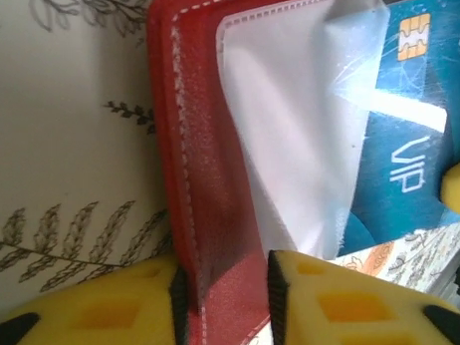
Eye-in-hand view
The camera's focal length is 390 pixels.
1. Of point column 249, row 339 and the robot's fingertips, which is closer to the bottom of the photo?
Point column 249, row 339
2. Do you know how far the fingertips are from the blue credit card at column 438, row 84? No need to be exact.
About 77 millimetres
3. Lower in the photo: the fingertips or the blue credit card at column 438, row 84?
The fingertips
